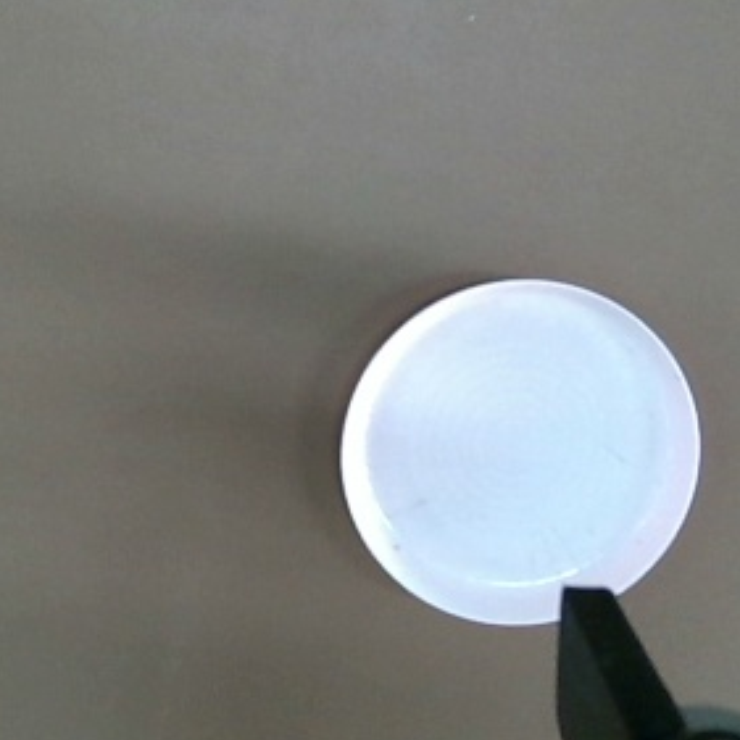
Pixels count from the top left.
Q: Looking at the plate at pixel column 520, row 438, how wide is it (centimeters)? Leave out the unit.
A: 18.5
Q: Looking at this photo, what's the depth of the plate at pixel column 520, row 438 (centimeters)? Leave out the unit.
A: 53.4
